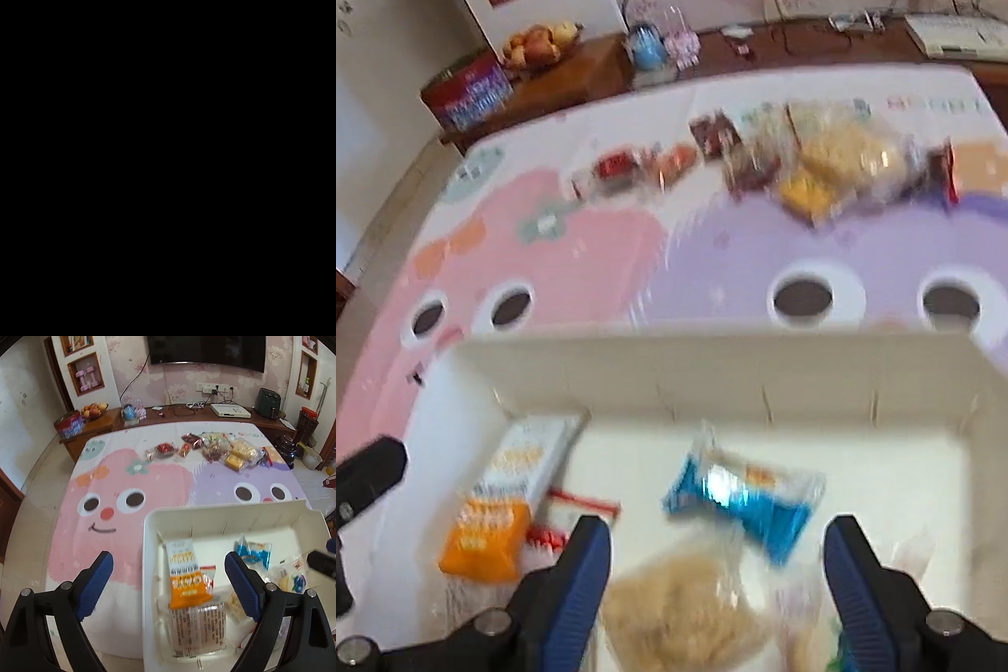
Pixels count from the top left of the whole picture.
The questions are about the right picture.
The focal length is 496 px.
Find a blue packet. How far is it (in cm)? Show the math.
Location: (747, 497)
Edge pixels: (681, 465), (807, 525)
Apparent size = √((807 − 681)² + (525 − 465)²) = 140 px
Real size ≈ 7.4 cm
Distance from the camera = focal length × real size ÷ apparent size = 496 × 7.4 ÷ 140 = 26.2 cm
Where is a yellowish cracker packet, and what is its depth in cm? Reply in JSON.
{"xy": [683, 610], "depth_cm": 21.9}
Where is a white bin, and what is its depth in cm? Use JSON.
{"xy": [715, 351], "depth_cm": 23.4}
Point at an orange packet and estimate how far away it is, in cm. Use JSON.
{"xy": [481, 537], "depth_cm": 23.0}
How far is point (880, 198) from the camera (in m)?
0.34
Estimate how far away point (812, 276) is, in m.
0.33
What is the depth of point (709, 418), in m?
0.28
